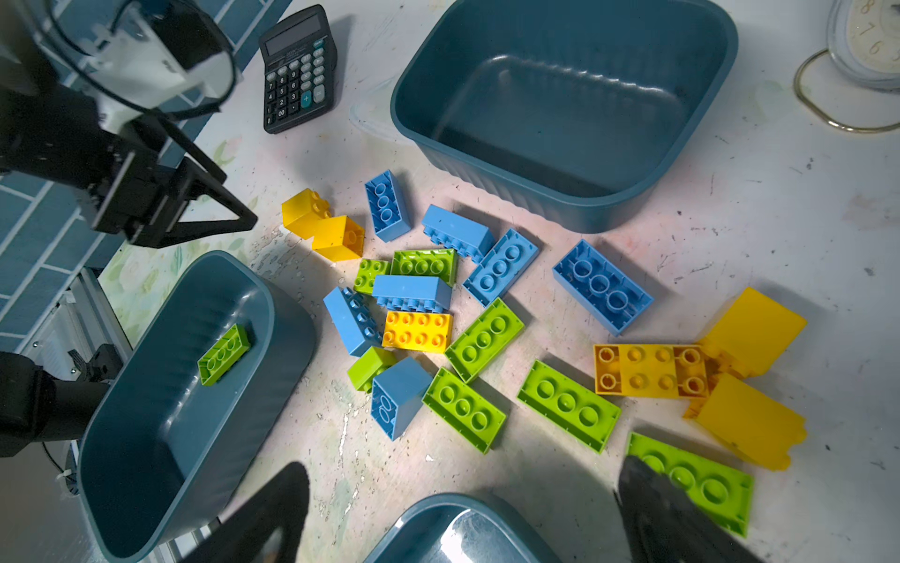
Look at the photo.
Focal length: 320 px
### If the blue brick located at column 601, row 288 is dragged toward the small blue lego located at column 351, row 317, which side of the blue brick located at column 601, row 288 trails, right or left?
right

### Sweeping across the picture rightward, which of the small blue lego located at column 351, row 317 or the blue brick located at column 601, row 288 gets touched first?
the small blue lego

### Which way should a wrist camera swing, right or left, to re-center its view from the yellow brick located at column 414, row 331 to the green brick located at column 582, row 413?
right

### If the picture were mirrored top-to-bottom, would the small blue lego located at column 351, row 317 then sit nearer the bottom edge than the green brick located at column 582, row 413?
yes

